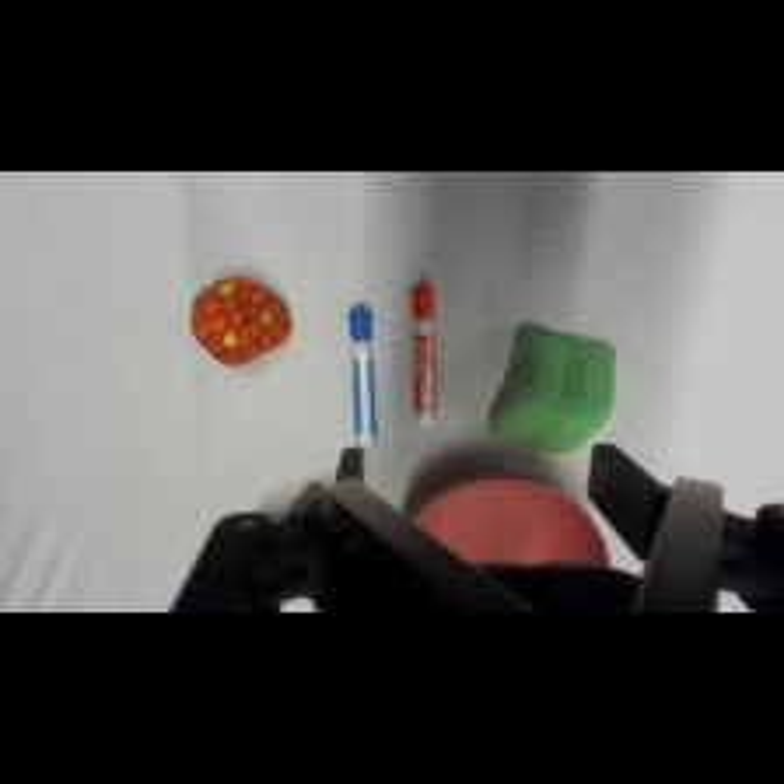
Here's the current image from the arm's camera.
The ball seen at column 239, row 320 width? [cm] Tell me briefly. Around 6.9 centimetres across.
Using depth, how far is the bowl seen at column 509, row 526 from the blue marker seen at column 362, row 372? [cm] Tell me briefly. About 20.1 centimetres apart.
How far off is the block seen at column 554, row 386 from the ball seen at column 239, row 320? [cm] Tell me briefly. About 24.5 centimetres apart.
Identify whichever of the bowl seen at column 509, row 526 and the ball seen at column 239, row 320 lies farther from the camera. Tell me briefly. The bowl, it's more distant.
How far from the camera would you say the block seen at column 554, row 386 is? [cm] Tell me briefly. About 32.6 centimetres from the camera.
